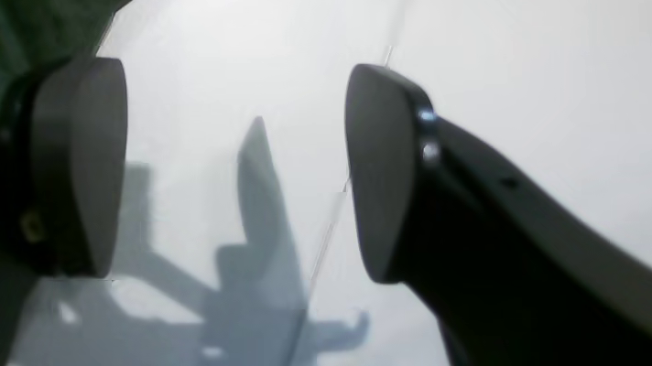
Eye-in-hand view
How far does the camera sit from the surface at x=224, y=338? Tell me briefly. Depth: 20.6 centimetres.
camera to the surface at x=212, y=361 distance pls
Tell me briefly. 20.7 centimetres.
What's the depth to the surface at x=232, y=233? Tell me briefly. 19.7 centimetres from the camera.
